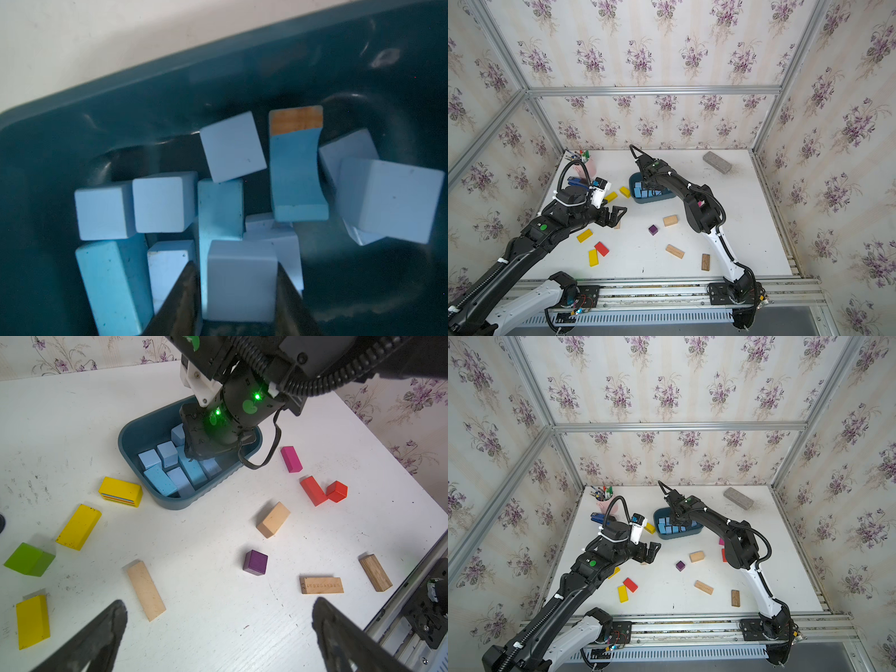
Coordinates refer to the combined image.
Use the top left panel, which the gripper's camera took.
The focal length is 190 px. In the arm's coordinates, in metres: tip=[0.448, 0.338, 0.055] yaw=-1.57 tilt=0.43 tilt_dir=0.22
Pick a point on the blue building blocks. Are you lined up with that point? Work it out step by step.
Blue building blocks: pixel (165, 200)
Spot straight below the gripper: (236, 273)
Gap right in the image: about -0.043 m
Gap up in the image: about 0.029 m
Image right, in the arm's axes = (cos(yaw), sin(yaw)) = (cos(-1.57), sin(-1.57)) = (0.001, -1.000)
Image up, in the arm's axes = (-sin(yaw), cos(yaw)) = (1.000, 0.001)
Move = gap right * image right + gap up * image up = -0.043 * (0.001, -1.000) + 0.029 * (1.000, 0.001) = (0.029, 0.043) m
Goal = tip + move = (0.448, 0.338) + (0.029, 0.043) = (0.477, 0.381) m
Distance to move = sqrt(0.029^2 + 0.043^2) = 0.052 m
Lined up (within 0.02 m)? 0.052 >= 0.02, so no
